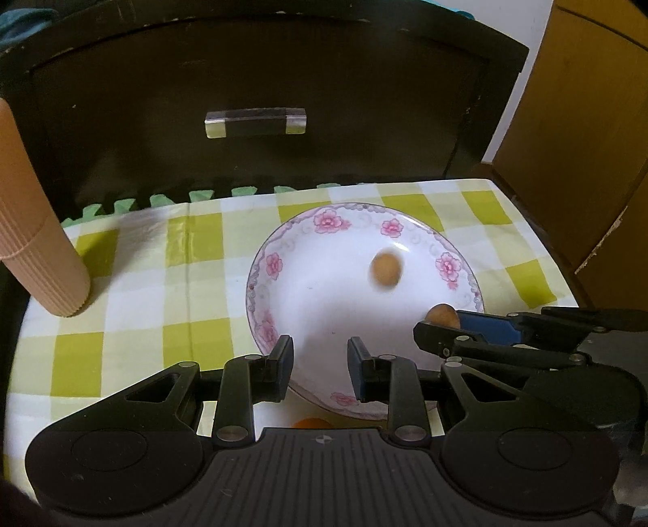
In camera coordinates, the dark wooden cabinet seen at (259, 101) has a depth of 236 millimetres.
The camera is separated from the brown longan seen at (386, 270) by 254 millimetres.
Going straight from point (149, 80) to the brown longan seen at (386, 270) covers 269 millimetres.
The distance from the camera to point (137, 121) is 216 millimetres.
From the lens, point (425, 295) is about 248 millimetres away.
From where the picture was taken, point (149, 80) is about 188 millimetres away.
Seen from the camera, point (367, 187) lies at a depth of 325 millimetres.
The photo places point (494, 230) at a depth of 313 millimetres.
